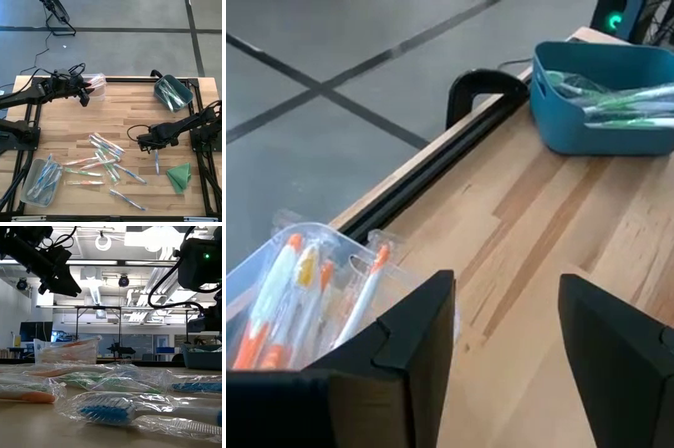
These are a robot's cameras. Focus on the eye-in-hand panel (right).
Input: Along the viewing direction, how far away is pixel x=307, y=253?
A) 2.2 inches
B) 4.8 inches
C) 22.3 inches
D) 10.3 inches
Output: D
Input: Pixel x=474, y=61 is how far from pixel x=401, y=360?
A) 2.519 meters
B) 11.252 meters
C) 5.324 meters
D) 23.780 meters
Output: A
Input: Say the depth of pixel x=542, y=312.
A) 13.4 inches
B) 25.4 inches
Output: A
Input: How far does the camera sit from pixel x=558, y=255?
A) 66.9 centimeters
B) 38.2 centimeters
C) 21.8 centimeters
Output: B
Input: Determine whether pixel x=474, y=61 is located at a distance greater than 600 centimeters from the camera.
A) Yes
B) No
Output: B
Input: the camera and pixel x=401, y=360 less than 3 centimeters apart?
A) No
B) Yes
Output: A
